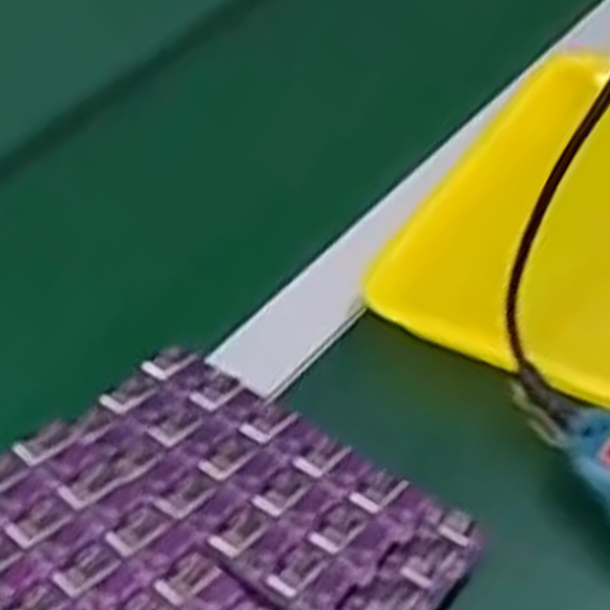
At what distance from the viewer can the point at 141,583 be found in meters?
0.48

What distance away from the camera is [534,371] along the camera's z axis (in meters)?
0.58

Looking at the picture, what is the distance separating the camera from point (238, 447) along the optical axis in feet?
1.75

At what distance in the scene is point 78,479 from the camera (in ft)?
1.67

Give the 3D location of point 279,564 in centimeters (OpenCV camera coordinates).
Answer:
(-1.0, 9.9, 48.8)

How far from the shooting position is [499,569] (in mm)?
553

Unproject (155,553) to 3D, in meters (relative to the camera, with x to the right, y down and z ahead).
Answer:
(-0.058, 0.096, 0.493)

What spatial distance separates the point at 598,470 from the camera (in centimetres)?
52.7

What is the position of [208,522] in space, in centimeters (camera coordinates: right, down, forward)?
(-3.8, 8.6, 50.7)

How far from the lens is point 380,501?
50.9 cm

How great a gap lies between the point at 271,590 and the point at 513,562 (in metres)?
0.12

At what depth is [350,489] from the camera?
51.9 centimetres

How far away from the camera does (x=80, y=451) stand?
52.4cm
